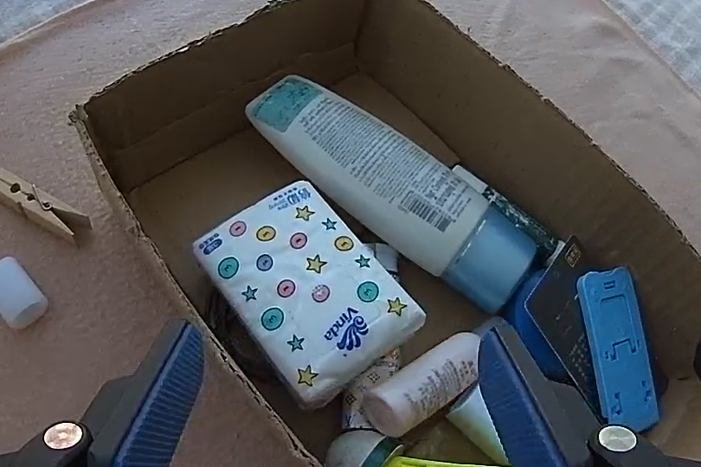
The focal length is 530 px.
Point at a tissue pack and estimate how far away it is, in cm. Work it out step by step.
Location: (309, 291)
Edge pixels: (248, 207), (369, 368)
Size in pixels = √((369 - 248)² + (368 - 207)²) = 201 px
True size ≈ 7.4 cm
Distance from the camera = focal length · true size / size in pixels = 530 · 7.4 / 201 = 19.5 cm
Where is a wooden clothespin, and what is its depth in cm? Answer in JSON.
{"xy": [41, 209], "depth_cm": 21.5}
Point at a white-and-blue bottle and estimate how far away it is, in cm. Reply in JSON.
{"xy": [382, 170], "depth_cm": 22.4}
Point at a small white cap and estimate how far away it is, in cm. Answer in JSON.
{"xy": [15, 291], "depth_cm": 19.2}
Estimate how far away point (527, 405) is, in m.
0.086
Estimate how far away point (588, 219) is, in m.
0.230
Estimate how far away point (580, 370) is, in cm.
19.8
